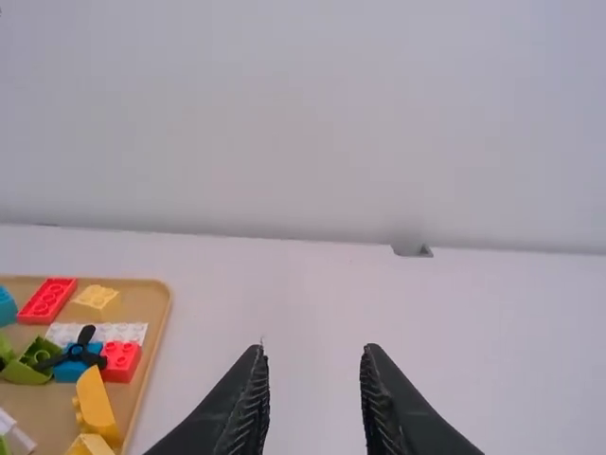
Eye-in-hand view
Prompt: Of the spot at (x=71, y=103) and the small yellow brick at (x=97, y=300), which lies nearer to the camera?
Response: The small yellow brick at (x=97, y=300).

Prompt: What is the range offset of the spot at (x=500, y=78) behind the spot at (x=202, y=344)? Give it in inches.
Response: 4.7 inches.

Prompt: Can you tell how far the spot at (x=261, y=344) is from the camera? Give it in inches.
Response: 16.1 inches.

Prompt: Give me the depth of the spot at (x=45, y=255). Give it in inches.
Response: 19.2 inches.

